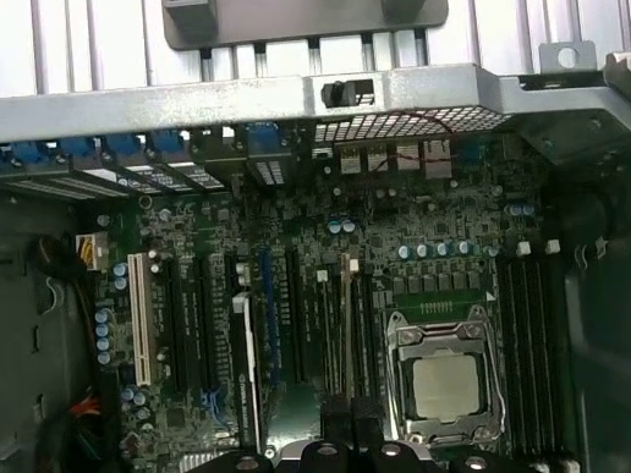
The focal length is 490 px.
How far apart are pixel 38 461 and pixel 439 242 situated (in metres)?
0.270

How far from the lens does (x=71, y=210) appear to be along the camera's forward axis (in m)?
0.316

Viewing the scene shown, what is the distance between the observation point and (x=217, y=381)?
324mm

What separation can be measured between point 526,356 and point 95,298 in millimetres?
295

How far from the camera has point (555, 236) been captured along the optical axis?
0.336m

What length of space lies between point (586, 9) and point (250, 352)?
13.80 inches

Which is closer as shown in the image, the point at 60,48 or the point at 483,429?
the point at 483,429

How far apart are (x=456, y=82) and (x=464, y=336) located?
0.198 meters

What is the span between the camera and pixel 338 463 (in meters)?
0.109

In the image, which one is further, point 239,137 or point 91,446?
point 91,446

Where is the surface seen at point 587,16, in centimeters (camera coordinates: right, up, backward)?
(20.6, 16.7, -36.0)

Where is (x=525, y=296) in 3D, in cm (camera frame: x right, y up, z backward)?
(14.4, -4.1, -33.2)

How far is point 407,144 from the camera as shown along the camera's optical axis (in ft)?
1.009

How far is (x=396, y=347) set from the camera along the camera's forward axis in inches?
12.93

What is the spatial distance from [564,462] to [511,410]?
0.045 m

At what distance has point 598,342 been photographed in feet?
1.005

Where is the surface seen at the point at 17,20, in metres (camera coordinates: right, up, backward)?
(-0.217, 0.158, -0.349)

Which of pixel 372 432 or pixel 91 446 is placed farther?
pixel 91 446

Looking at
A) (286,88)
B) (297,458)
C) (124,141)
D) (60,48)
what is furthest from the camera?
(60,48)

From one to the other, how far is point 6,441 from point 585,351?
13.53 inches

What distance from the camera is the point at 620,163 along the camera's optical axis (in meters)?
0.260

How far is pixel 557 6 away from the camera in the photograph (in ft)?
1.181

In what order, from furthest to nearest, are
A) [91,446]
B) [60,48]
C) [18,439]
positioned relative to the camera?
[60,48]
[91,446]
[18,439]
